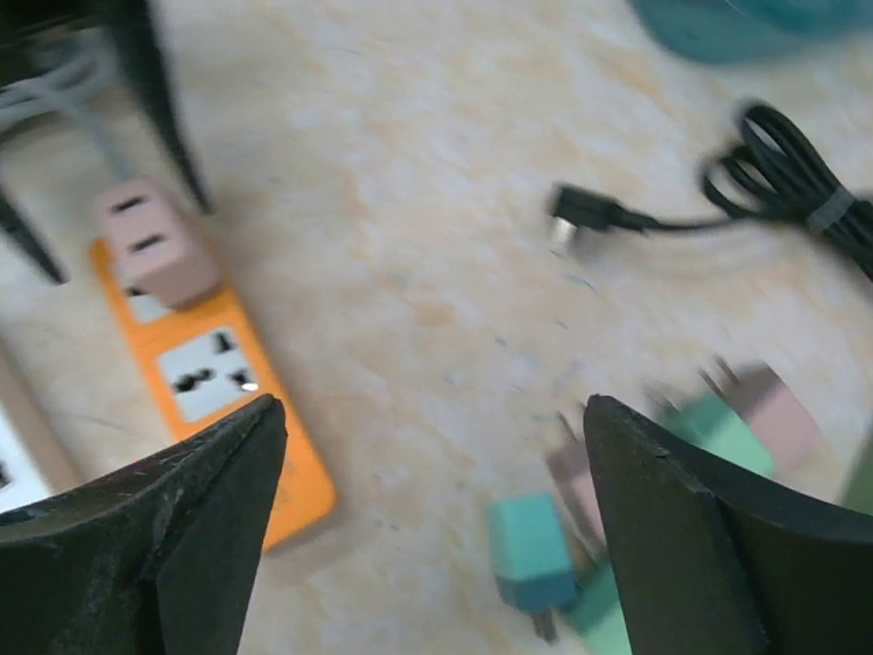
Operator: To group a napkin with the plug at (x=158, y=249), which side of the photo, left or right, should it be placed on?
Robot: Left
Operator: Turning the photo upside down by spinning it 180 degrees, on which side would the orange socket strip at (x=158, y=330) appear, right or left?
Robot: Right
